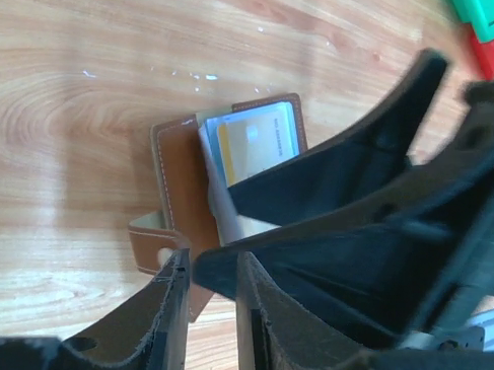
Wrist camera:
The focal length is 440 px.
Operator: In the left-right direction, how far is the card holder seen at [181, 226] from the fingers?
Robot: Left 0.8 inches
Operator: Find the distance between the card holder seen at [181, 226] and the camera.
Robot: 10.1 inches
